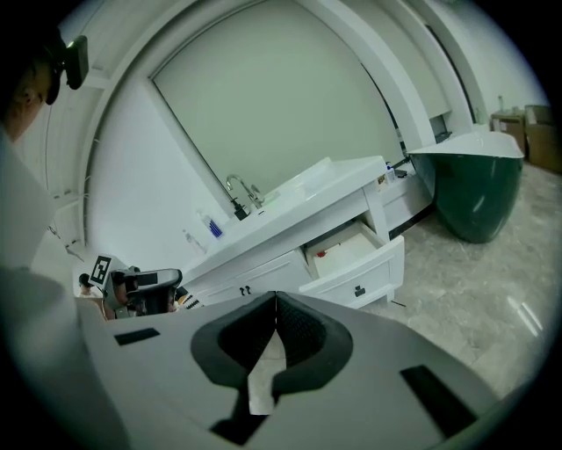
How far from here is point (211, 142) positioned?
2.884 ft

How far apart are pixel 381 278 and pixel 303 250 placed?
0.965 ft

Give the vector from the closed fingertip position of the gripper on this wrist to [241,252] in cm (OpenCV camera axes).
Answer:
(-12.1, 3.5, 32.1)

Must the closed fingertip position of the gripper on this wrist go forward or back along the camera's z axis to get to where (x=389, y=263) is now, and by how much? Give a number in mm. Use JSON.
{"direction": "forward", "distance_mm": 172}

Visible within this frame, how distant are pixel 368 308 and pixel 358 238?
21.06 inches

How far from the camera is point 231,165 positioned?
957 mm

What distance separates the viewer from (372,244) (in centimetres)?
42.8

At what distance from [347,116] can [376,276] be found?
1.111m

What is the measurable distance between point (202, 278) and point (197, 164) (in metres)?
0.814

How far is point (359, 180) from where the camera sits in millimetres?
316

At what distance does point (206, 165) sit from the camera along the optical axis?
0.958m

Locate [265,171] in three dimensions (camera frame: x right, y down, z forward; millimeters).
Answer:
(-107, -421, 975)

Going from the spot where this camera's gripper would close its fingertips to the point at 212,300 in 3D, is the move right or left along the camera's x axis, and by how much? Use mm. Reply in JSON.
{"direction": "left", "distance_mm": 353}

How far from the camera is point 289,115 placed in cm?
79.7

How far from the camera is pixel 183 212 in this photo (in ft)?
3.048

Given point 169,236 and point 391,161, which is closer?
point 391,161

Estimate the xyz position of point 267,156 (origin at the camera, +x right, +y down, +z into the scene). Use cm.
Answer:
(-9.2, -52.3, 92.9)

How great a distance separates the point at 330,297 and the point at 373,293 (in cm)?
15.1

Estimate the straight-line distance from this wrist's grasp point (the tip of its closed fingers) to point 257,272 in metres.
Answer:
0.432

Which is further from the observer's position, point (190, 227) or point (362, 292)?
point (190, 227)

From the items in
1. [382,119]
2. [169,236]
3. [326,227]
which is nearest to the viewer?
[326,227]

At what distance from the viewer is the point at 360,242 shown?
0.476 m

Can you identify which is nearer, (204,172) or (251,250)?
(251,250)

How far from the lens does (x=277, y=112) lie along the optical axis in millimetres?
787

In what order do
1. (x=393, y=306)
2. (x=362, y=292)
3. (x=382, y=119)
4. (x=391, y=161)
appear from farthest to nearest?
(x=391, y=161)
(x=382, y=119)
(x=393, y=306)
(x=362, y=292)

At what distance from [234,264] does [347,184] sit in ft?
1.559

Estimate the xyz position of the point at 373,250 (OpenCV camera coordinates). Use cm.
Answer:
(33.6, 8.4, 41.3)
